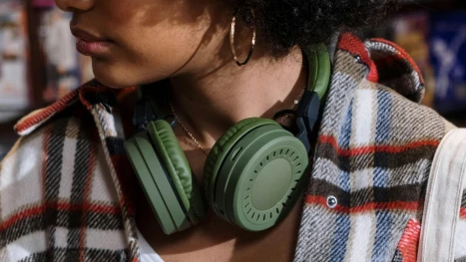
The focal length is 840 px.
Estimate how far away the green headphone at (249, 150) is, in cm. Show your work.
Edge pixels: (128, 158), (332, 64)
Actual span parallel to the image plane ≈ 25.7 cm
Span in pixels = √((332 - 128)² + (158 - 64)²) = 225 px
Distance = focal length × actual span / span in pixels = 840 × 25.7 / 225 = 95.9 cm
